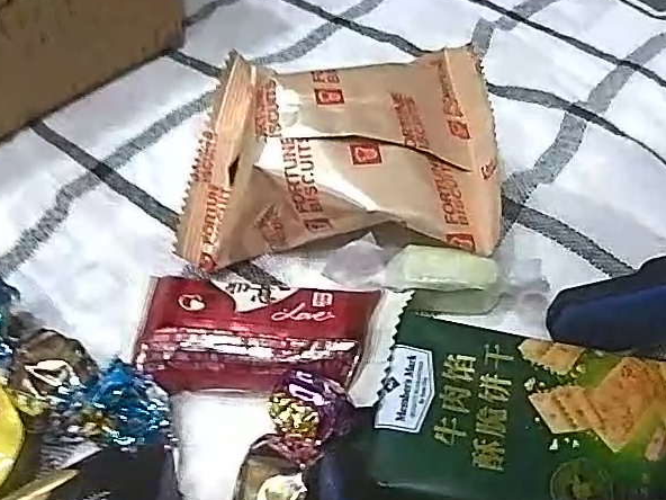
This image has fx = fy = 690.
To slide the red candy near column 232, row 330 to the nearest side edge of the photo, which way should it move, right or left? left
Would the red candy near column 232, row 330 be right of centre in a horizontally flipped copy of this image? yes
